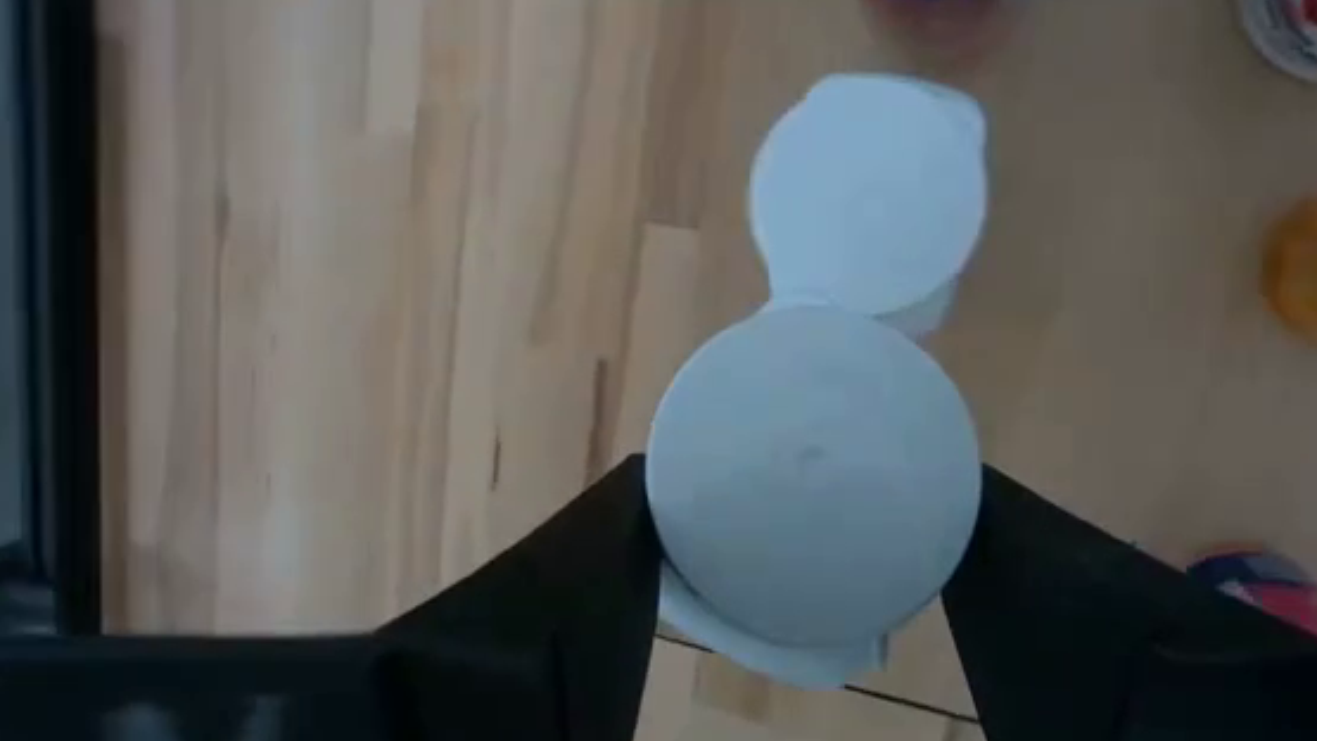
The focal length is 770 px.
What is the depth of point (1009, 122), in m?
0.196
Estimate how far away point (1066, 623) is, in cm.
7.1
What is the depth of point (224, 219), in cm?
31.3
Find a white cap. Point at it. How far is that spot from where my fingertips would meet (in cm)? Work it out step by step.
Where the fingertips would meet: pixel (807, 500), depth ≈ 11.0 cm
White cap: pixel (812, 442), depth ≈ 9.0 cm
Ahead = object depth - fingertip depth = 9.0 - 11.0 = -2.0 cm
Right of the fingertips ≈ -0.1 cm
Down from the fingertips ≈ -1.0 cm
Distance = sqrt(ahead^2 + right^2 + down^2) = sqrt((-2.0)^2 + (-0.1)^2 + (-1.0)^2) = 2.2 cm
